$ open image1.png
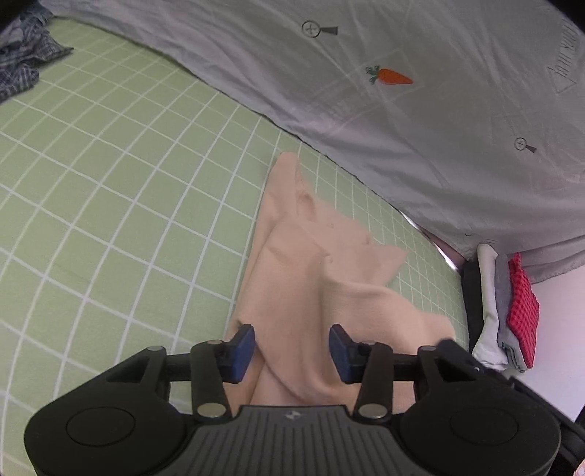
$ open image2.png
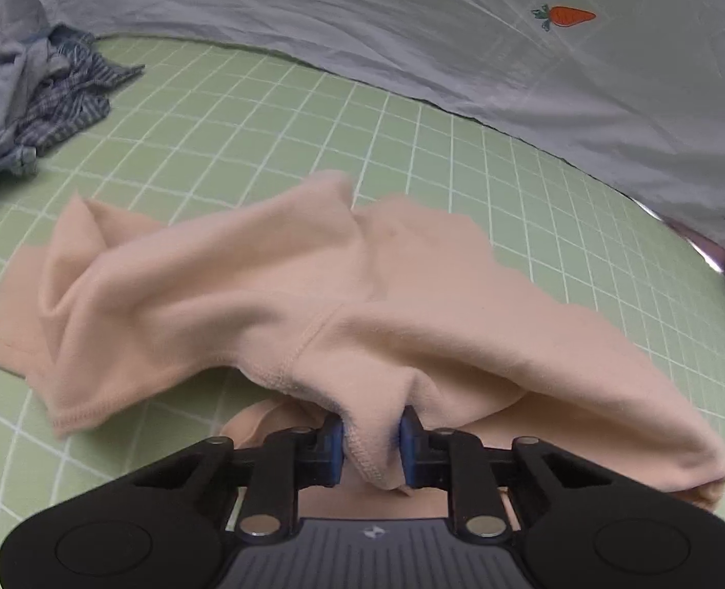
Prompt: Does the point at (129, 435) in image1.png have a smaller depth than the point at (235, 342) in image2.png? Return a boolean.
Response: True

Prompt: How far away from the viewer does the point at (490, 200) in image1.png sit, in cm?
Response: 46.8 centimeters

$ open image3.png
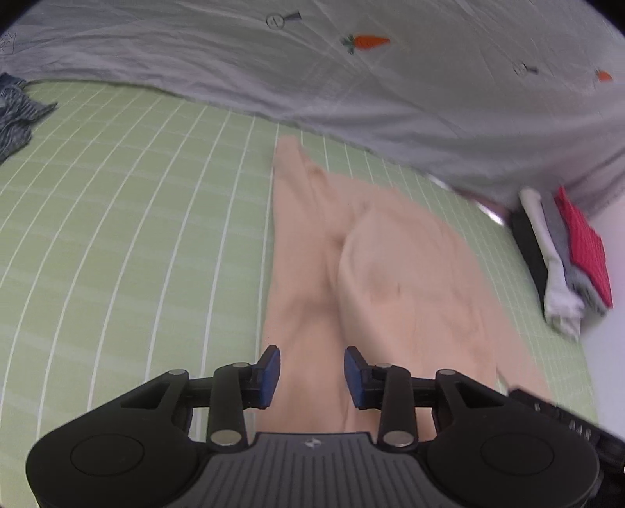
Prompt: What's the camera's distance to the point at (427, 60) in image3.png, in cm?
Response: 33.6 centimeters

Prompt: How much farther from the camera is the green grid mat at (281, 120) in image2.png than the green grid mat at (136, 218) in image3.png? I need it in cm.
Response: 9.6 centimeters

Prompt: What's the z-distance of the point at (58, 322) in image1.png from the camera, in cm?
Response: 13.7 centimeters

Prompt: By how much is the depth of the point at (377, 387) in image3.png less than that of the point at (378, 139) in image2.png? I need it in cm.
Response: 24.1 centimeters

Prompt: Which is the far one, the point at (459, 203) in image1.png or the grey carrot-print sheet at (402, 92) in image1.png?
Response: The point at (459, 203) in image1.png

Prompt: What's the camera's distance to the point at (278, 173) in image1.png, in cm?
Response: 30.8 centimeters

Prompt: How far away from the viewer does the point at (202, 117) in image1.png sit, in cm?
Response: 29.2 centimeters

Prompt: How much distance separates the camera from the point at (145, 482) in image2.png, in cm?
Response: 7.0 centimeters

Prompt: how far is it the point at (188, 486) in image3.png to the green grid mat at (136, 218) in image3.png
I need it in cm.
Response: 24.3 centimeters

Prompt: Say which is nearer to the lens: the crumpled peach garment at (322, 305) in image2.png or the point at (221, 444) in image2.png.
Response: The point at (221, 444) in image2.png

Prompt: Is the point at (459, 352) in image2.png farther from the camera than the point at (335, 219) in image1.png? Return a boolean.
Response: False

